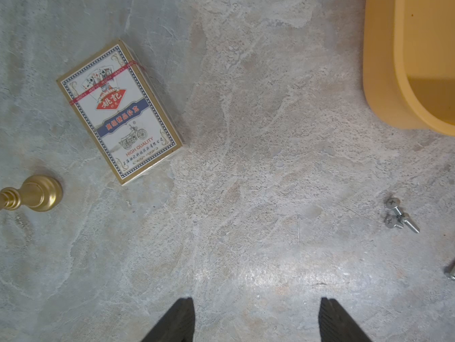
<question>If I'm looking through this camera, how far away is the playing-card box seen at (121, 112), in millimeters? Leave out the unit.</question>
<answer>172</answer>
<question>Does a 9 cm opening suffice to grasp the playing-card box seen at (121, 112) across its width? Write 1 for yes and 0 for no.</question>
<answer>1</answer>
